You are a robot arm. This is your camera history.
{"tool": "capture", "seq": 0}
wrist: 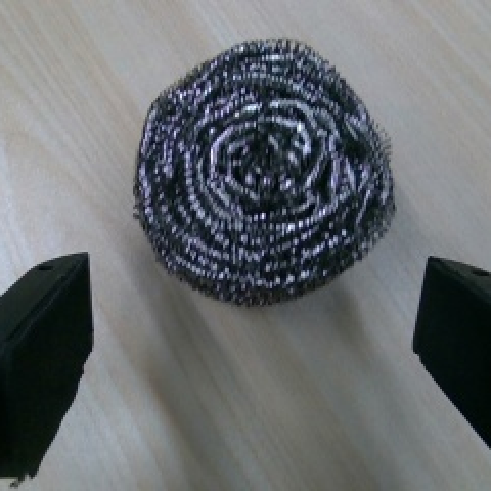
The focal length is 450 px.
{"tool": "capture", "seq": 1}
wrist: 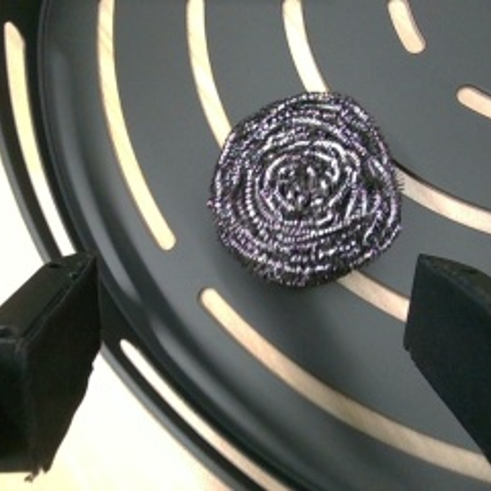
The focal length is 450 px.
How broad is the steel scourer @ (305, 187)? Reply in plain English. 0.055 meters or so.
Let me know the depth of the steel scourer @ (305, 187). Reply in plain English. Approximately 0.128 meters.
